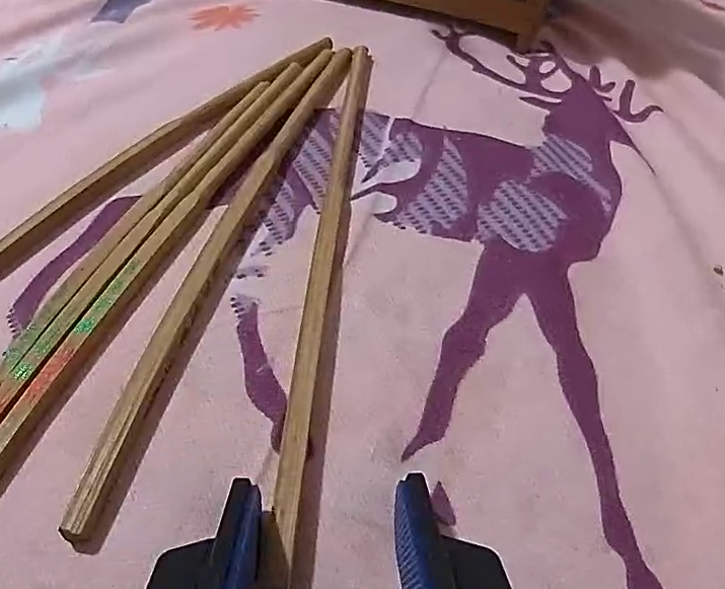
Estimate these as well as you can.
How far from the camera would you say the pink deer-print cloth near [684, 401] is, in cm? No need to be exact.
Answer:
It's roughly 14 cm from the lens.
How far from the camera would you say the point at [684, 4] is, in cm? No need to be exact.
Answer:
It's roughly 34 cm from the lens.
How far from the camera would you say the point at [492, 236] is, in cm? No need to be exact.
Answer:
It's roughly 18 cm from the lens.
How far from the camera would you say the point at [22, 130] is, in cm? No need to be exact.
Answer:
It's roughly 21 cm from the lens.
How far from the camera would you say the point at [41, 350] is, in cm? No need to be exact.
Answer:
It's roughly 14 cm from the lens.
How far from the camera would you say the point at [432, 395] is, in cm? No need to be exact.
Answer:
It's roughly 14 cm from the lens.
